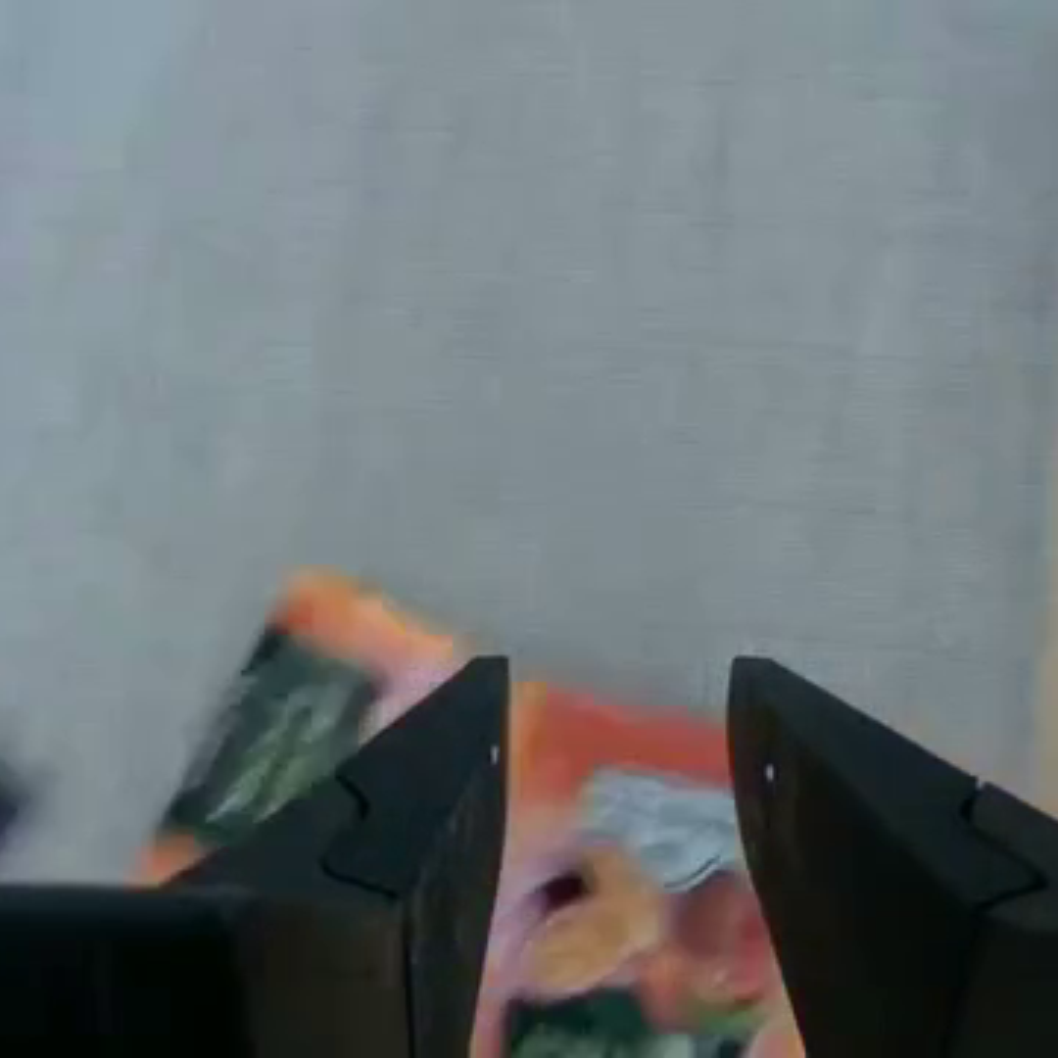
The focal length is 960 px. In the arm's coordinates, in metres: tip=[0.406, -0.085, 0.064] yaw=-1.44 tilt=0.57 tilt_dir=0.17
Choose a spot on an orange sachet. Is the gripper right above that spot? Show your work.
Orange sachet: pixel (633, 853)
Going straight down, the gripper lands at: (572, 724)
Gap right in the image ≈ 0.012 m
Gap up in the image ≈ -0.025 m
Image right, in the arm's axes = (cos(yaw), sin(yaw)) = (cos(-1.44), sin(-1.44)) = (0.130, -0.991)
Image up, in the arm's axes = (-sin(yaw), cos(yaw)) = (0.991, 0.130)
Move = gap right × image right + gap up × image up = 0.012 × (0.130, -0.991) + (-0.025) × (0.991, 0.130) = (-0.023, -0.015) m
Goal = tip + move = (0.406, -0.085) + (-0.023, -0.015) = (0.383, -0.100) m
Distance to move = √((-0.023)² + (-0.015)²) = 0.027 m
Lined up (within 0.02 m)? 0.027 ≥ 0.02, so no
